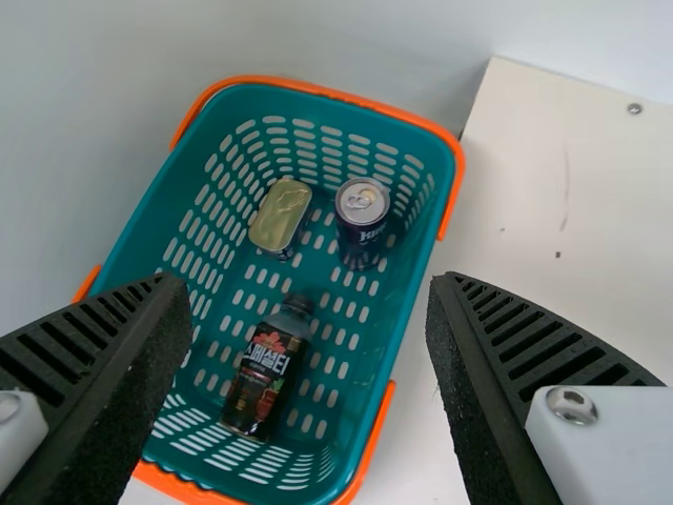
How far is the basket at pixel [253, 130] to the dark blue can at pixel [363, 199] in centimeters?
17
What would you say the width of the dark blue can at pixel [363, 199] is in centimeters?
5
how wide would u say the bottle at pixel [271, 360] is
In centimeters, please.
6
